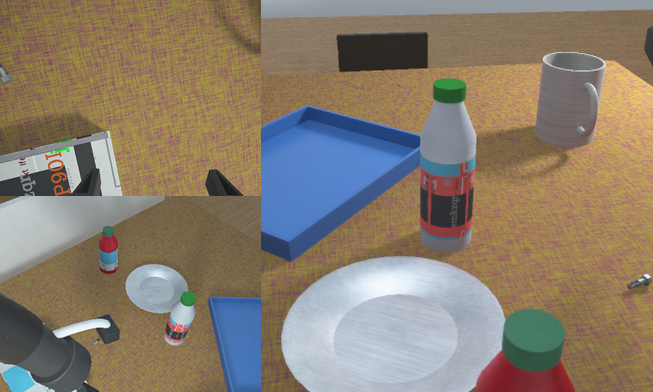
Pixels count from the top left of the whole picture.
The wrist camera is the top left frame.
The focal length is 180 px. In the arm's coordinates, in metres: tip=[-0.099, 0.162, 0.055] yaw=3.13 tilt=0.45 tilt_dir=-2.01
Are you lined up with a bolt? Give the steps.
Bolt: at (5, 75)
Going straight down, the gripper lands at: (125, 128)
Error right in the picture ≈ -0.109 m
Error up in the picture ≈ 0.056 m
Picture right, in the arm's axes = (cos(yaw), sin(yaw)) = (cos(3.13), sin(3.13)) = (-1.000, 0.012)
Picture up, in the arm's axes = (-sin(yaw), cos(yaw)) = (-0.012, -1.000)
Move = error right * picture right + error up * picture up = -0.109 * (-1.000, 0.012) + 0.056 * (-0.012, -1.000) = (0.108, -0.057) m
New position = tip + move = (-0.099, 0.162) + (0.108, -0.057) = (0.009, 0.105) m
Length of the move = sqrt(0.108^2 + (-0.057)^2) = 0.122 m
Lined up (within 0.02 m)? 0.122 >= 0.02, so no
